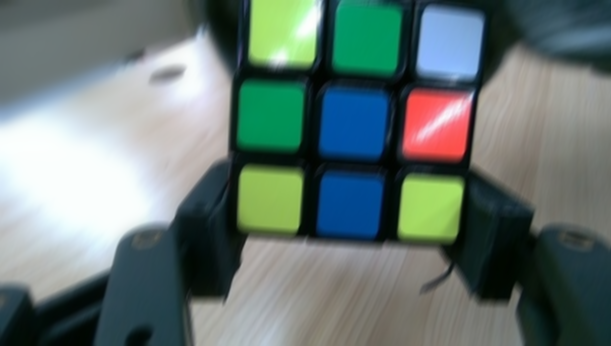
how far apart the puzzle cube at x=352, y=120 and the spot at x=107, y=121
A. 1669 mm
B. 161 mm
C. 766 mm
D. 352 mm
D

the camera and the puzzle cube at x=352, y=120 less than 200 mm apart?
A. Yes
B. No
A

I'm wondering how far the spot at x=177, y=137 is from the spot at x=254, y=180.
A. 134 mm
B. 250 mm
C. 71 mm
B

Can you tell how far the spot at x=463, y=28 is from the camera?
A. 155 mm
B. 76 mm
B

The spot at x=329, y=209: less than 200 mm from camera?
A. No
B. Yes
B

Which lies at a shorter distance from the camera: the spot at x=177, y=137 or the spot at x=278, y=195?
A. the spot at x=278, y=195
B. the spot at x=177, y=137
A

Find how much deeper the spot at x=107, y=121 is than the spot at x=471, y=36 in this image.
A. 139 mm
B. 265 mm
B

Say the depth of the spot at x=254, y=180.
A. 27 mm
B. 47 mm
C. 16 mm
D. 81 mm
D

